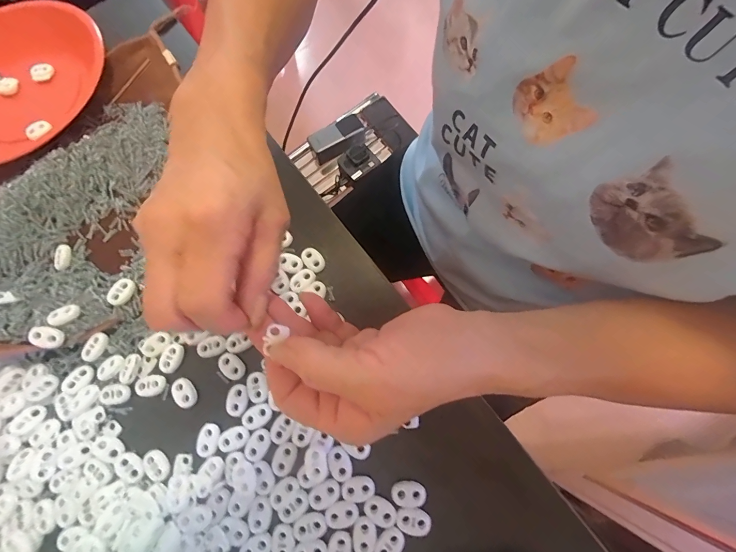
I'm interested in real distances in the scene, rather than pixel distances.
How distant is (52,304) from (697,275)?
446mm

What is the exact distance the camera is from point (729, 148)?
0.15 m

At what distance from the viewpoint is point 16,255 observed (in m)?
0.30

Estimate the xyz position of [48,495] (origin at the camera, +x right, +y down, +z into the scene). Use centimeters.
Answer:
(-23.3, 16.0, 24.8)

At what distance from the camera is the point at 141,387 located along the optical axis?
26.2cm

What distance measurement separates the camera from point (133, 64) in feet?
1.14

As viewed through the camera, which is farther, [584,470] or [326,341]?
[584,470]

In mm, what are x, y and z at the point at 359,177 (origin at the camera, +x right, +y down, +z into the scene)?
(-18, -219, 755)

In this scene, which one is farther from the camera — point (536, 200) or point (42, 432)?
point (42, 432)

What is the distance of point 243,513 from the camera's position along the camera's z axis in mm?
235

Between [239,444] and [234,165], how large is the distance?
0.20 m

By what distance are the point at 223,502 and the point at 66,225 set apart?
0.887ft

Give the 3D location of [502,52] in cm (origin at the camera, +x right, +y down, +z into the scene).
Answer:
(7.9, -13.2, 20.1)

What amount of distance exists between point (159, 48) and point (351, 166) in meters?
0.43

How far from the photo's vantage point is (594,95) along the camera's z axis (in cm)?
18.2

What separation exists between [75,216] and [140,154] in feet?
0.26

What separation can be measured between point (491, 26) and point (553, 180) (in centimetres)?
9.8

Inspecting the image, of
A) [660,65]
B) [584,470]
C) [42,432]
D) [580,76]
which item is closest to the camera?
[660,65]

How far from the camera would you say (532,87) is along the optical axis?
0.20 metres

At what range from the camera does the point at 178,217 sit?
159 millimetres

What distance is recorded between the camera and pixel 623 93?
17.2 cm

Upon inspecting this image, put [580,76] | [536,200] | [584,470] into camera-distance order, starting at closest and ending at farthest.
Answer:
[580,76] < [536,200] < [584,470]
